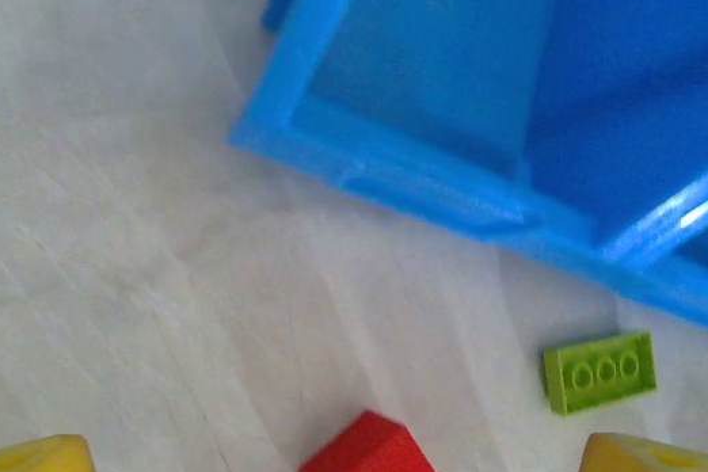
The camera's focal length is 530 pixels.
**Question:** is the green brick seen at (593, 375) more than 6.5cm across
(yes/no)
**Answer:** No.

**Question:** With the blue tray seen at (554, 96) as the reference, is the green brick seen at (593, 375) down or up on screen?
**Answer:** Down.

**Question:** which direction does the green brick seen at (593, 375) have to move sideways to be centered in the pic?
**Answer:** Left.

**Question:** Give the horizontal direction the blue tray seen at (554, 96) has to move in to be centred in the image.
**Answer:** Left.

